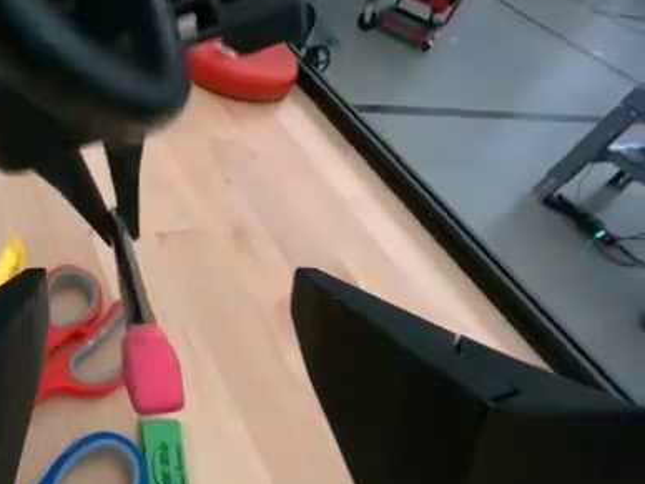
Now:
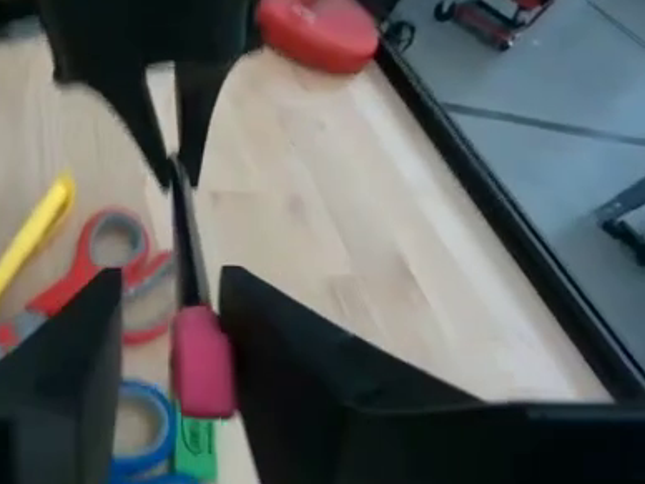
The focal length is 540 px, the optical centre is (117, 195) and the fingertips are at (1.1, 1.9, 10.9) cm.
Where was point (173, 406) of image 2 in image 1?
[142, 450]
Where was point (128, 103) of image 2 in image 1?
[60, 175]
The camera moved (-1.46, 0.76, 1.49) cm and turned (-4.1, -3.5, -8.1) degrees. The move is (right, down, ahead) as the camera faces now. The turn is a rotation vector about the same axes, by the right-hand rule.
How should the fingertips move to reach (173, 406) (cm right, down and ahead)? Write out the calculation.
In image 1: (142, 450)
Lens distortion: small
With the camera's turn undone = (142, 450) rotated by (4.1, 3.5, 8.1) degrees = (141, 408)
Disparity in x = 141 - 173 = -32 px
Pixels from centre = 141 - 117 = 24 px
Depth = (focal length * move right - pixels from centre * move ahead) / disparity = (540 * (-1.46) - 24 * 1.49) / (-32) = (-788.4 - 35.76) / (-32) = -824.16 / (-32) = 25.8 cm
Right of the camera = (x - centre x) * depth / focal length = (173 - 117) * 25.8 / 540 = 2.7 cm
Down from the camera = (y - centre y) * depth / focal length = (406 - 195) * 25.8 / 540 = 10.1 cm
Offset = (right, down, depth) - fingertips = (2.7, 10.1, 25.8) - (1.1, 1.9, 10.9) = (1.6, 8.2, 14.9) cm
Would the fingertips close on that exact spot? no
